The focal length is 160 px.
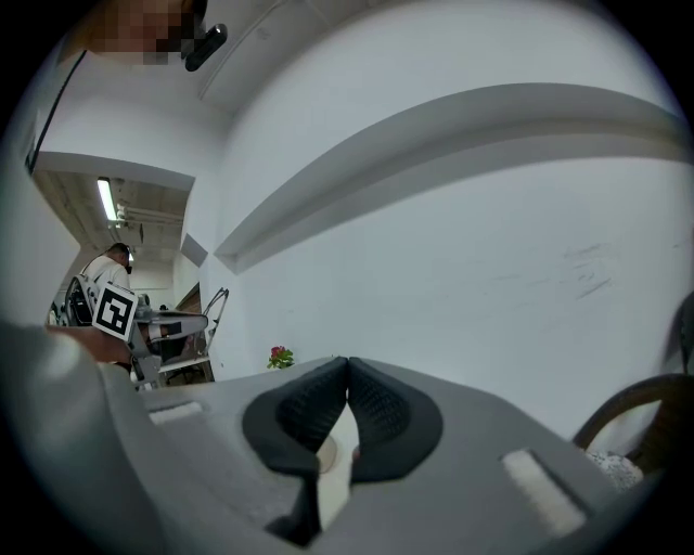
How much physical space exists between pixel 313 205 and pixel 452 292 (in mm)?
603

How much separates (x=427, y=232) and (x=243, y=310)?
115.2 centimetres

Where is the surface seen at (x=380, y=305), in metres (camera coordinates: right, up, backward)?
(0.098, -0.089, -0.501)

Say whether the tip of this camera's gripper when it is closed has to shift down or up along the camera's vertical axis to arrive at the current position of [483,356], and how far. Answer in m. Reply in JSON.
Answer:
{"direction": "down", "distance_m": 0.162}

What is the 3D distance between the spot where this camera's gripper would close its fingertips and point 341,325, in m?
0.485

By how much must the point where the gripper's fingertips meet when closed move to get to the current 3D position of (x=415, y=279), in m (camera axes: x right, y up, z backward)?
(0.198, 0.046, -0.339)

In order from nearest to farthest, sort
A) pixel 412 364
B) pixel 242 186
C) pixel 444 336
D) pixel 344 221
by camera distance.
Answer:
pixel 444 336
pixel 412 364
pixel 344 221
pixel 242 186

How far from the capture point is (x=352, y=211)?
0.552m

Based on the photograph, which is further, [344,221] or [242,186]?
[242,186]

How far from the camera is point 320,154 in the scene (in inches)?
16.52

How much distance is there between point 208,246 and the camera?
2.981ft

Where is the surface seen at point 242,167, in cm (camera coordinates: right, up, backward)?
(-60.8, 62.6, -73.4)

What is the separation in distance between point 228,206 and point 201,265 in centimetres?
61.9

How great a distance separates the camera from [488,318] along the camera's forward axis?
1.122 feet

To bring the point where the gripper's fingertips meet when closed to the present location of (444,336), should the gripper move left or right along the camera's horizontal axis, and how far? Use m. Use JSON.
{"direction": "right", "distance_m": 0.271}

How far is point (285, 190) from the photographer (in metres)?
0.545

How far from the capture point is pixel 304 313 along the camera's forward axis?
0.672 metres

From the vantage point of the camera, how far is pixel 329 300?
1.977 ft

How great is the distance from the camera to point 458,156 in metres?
0.367

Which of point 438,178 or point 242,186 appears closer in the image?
point 438,178

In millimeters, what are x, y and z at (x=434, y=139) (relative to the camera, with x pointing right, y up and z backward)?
(267, 429, -385)

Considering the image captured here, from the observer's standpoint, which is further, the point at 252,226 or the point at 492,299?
the point at 252,226

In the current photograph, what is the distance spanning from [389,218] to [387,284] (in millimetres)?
206

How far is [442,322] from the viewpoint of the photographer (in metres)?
0.404

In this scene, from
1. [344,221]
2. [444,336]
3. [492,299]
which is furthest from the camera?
[344,221]

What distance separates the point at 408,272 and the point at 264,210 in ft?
2.086

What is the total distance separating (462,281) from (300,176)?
1.932 ft
